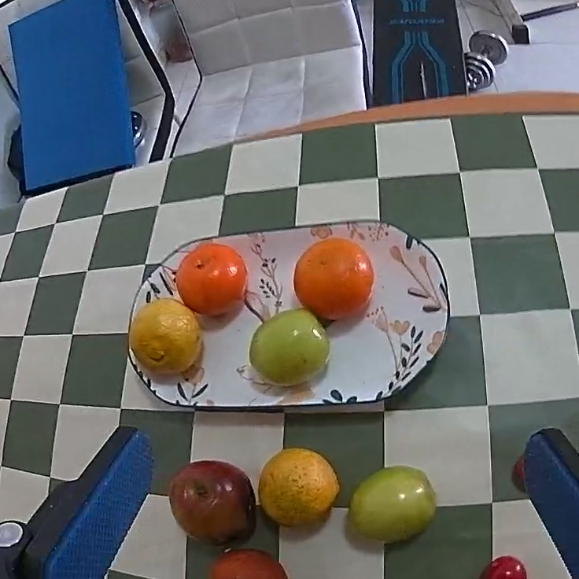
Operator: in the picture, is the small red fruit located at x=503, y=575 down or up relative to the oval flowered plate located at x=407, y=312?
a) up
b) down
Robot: b) down
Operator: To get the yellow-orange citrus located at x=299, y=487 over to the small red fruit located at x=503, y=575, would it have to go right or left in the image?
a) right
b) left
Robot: a) right
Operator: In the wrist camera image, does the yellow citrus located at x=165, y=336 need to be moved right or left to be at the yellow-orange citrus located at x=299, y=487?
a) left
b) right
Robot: b) right
